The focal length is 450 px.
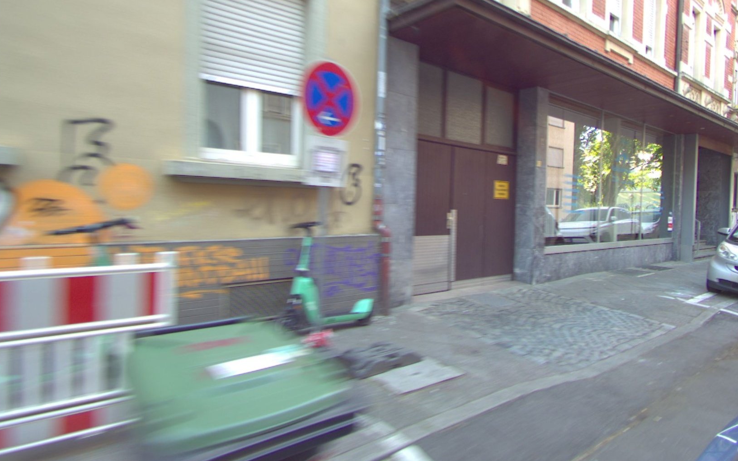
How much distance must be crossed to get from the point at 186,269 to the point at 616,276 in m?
8.11

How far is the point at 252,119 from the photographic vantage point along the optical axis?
485 centimetres

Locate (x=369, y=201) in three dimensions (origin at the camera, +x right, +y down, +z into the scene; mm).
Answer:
(5, -358, 5598)

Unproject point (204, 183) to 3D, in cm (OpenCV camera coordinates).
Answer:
(-160, -45, 433)

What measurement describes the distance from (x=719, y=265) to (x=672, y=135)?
19.8ft

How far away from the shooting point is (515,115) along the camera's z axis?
801 cm

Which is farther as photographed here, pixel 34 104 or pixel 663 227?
pixel 663 227

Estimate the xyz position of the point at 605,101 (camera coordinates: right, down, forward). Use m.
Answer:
(4.81, -2.52, 8.99)

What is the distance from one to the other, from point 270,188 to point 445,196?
3.14m

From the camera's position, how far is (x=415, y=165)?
19.6 feet

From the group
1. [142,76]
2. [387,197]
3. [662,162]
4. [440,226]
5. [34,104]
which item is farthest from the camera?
[662,162]

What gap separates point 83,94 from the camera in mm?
3679

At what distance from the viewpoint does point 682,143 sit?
12029 millimetres

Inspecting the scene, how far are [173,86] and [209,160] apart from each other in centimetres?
71

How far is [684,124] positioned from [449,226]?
8370 mm

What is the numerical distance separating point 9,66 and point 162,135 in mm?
1150

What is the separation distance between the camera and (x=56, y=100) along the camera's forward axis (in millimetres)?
3553

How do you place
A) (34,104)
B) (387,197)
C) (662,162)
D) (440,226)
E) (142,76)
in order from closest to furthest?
(34,104) < (142,76) < (387,197) < (440,226) < (662,162)

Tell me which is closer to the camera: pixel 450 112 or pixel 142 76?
pixel 142 76

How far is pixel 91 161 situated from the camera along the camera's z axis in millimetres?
3731

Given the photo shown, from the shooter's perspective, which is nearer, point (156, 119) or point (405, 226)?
point (156, 119)

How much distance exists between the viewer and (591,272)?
8971 millimetres

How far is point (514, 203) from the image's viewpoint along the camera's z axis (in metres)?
8.04
